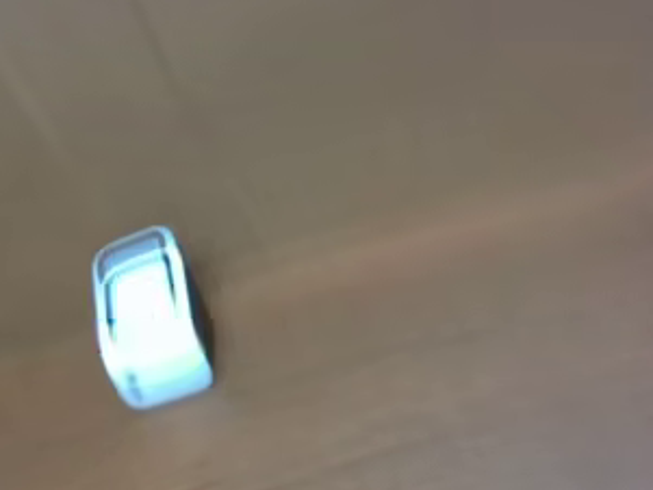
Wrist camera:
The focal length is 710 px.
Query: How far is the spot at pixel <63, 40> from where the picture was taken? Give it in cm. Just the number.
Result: 59.5
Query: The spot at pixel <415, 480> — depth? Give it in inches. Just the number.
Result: 18.8
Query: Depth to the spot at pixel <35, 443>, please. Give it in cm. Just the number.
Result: 63.0
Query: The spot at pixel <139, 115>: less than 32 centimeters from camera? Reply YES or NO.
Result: NO
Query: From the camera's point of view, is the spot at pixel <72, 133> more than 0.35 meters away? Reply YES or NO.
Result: YES
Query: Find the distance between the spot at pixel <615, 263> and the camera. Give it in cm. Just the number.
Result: 57.0
